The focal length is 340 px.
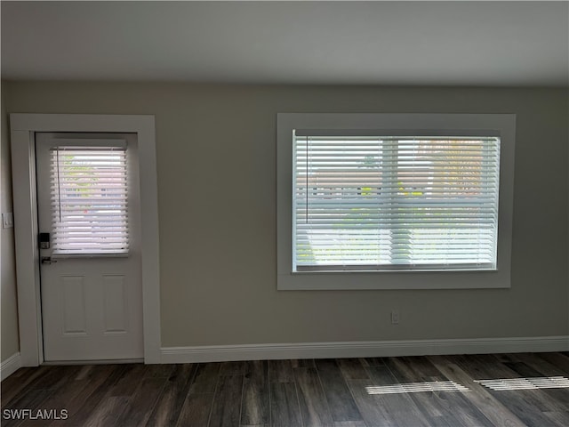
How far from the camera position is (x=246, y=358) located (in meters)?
2.93

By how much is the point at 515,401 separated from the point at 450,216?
1.40 metres

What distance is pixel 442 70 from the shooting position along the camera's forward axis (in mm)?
2482

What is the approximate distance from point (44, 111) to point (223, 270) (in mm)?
1896

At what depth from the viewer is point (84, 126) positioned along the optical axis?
8.96ft

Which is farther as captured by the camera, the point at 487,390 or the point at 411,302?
the point at 411,302

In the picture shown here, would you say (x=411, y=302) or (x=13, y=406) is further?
(x=411, y=302)

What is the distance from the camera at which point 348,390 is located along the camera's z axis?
97.8 inches

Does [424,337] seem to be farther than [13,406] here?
Yes

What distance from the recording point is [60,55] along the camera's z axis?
2172mm

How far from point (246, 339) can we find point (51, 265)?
1.74 meters

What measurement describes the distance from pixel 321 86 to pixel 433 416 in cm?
250

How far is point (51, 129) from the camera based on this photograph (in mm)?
2711

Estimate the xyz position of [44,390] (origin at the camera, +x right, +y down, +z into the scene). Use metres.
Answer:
(-1.73, 1.28, 2.48)

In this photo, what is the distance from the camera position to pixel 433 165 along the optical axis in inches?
115

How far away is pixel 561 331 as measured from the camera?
121 inches

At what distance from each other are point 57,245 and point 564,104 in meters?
4.42

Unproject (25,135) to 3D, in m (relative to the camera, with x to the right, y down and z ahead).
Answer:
(-2.03, -0.61, 2.69)

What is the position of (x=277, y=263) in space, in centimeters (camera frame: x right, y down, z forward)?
(-6, 42, 289)

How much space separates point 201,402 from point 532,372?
8.39 ft

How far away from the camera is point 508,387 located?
251cm
